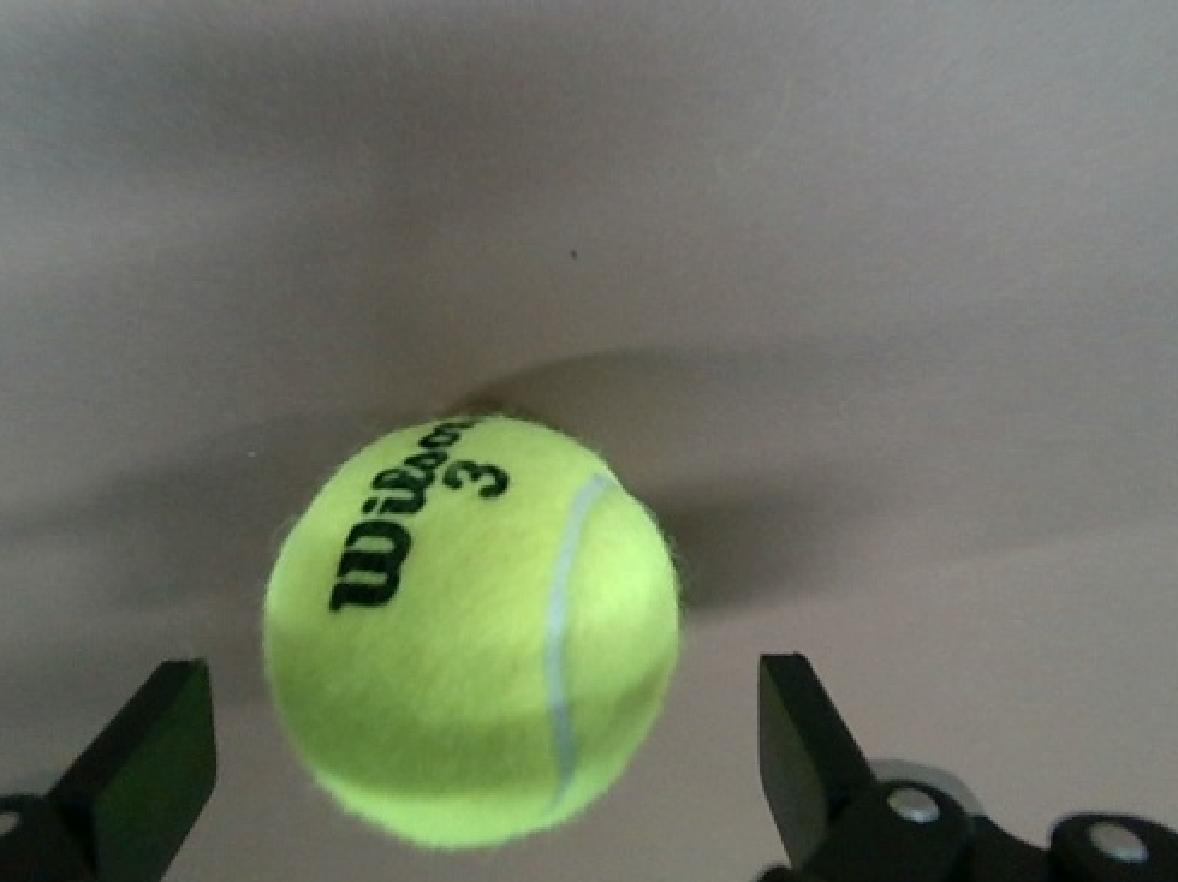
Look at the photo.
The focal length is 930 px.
I'm curious how wide the yellow-green tennis ball at pixel (472, 599) is.
=> 6.6 centimetres.
